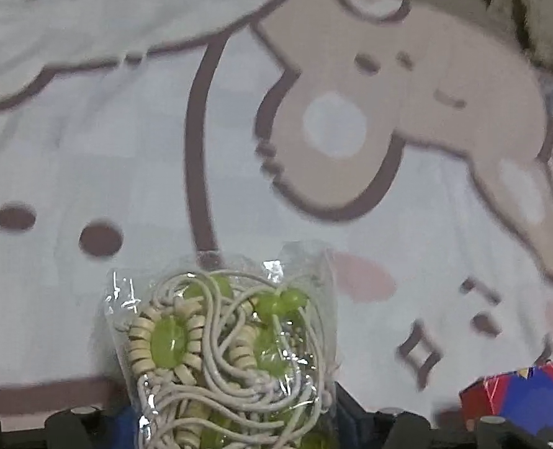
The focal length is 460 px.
Comparing point (526, 23) and point (231, 155), the more distant object is point (526, 23).
Point (91, 242) has a depth from the camera of 20.0 centimeters.
The depth at point (275, 342) is 14.3 centimeters.
Point (41, 353) and point (275, 342) sit about 9.5 centimeters from each other.
Depth comparison of point (41, 353) and point (208, 164): the farther is point (208, 164).
